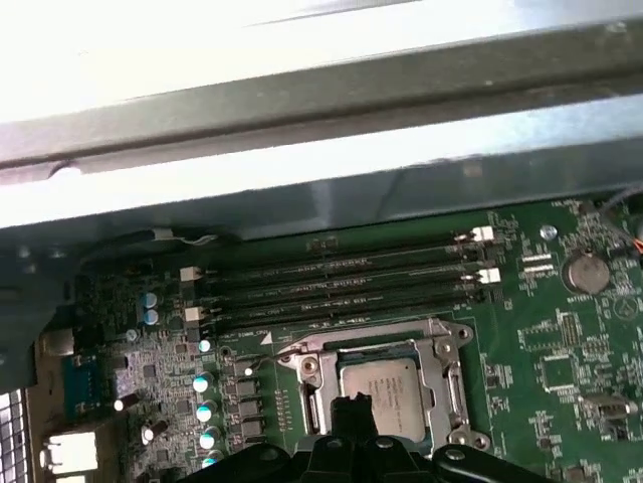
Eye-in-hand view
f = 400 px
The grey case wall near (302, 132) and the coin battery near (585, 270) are 19.6 centimeters apart.
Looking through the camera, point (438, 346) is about 20.1 centimeters away.
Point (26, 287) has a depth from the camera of 15.5 centimeters.
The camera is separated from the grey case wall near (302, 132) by 6.5 centimeters.
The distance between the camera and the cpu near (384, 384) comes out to 20.0 centimeters.
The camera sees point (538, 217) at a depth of 21.0 centimeters.
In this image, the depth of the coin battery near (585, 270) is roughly 20.1 centimeters.
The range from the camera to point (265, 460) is 10.6 centimeters.
